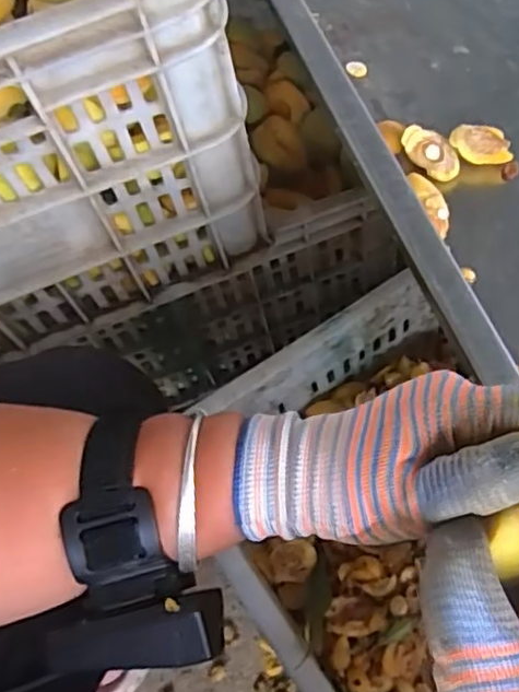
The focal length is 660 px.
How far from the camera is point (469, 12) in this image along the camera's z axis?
54.1 centimetres

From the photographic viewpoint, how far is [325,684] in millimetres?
448

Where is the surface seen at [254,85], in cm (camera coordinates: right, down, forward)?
(0.1, -30.1, 77.1)

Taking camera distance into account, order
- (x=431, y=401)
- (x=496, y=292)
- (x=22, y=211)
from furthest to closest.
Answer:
(x=22, y=211) > (x=496, y=292) > (x=431, y=401)

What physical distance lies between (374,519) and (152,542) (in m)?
0.097

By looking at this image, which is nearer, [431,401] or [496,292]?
[431,401]

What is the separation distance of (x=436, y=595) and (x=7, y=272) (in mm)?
395

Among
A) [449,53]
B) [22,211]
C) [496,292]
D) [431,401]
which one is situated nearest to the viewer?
[431,401]

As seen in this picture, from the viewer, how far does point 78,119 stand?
0.423 meters

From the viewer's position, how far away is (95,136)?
1.440 ft

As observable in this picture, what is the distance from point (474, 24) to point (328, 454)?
0.435 meters

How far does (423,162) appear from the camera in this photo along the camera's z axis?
18.08 inches

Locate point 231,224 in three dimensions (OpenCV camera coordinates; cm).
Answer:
(-1.7, -10.2, 56.4)

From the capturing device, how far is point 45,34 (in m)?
0.352

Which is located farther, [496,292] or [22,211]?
[22,211]

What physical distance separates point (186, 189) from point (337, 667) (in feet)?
1.173

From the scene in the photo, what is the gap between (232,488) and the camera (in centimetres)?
29.4

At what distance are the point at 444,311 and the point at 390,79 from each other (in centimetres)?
25.7

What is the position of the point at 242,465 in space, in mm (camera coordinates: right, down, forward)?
(-4, 51, 295)

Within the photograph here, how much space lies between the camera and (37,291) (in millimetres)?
543

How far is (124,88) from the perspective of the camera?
42.4 centimetres

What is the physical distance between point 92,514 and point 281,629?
227mm
